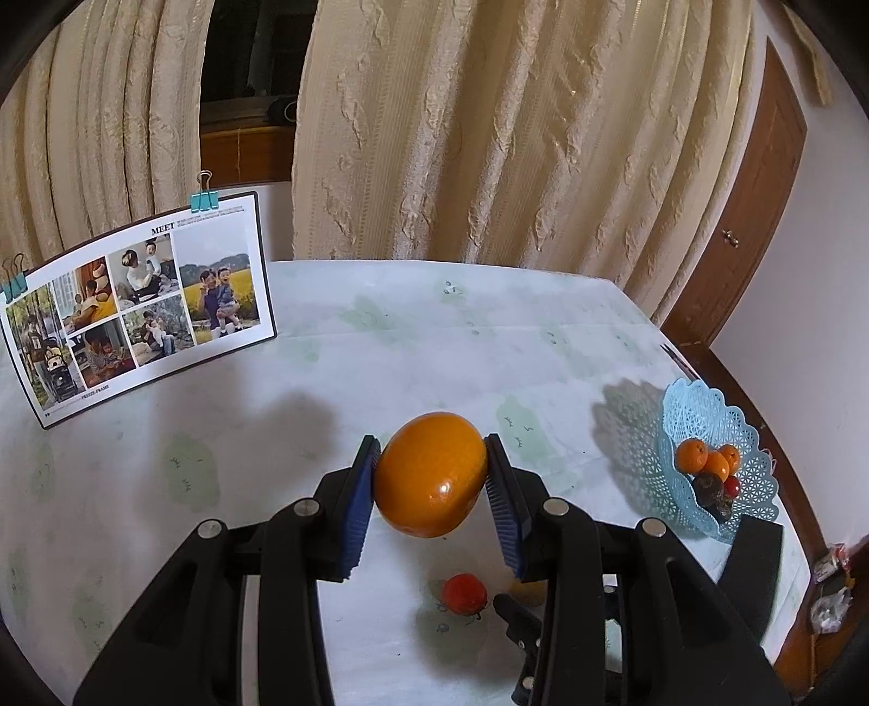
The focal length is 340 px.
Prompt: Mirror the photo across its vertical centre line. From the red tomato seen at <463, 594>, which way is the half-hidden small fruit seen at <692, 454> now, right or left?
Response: Left

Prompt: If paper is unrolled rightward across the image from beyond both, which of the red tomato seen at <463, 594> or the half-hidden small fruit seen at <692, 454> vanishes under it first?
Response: The red tomato

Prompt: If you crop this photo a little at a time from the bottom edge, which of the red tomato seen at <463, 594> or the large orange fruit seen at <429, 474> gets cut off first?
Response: The red tomato

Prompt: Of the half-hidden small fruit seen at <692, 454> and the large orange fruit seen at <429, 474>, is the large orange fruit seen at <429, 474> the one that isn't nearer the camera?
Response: No

